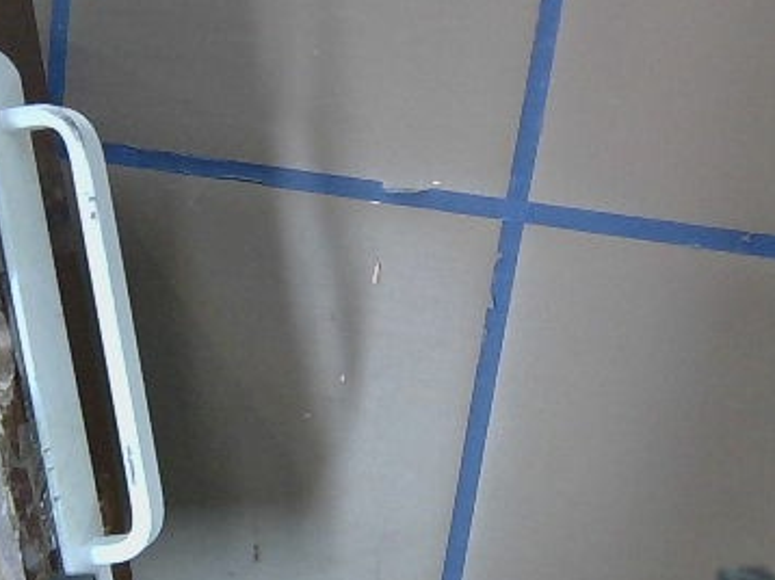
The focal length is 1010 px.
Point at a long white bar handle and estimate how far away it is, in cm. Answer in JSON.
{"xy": [7, 120], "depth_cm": 34.5}
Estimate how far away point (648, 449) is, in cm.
46.0
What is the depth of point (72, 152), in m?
0.339
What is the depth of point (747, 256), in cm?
43.6
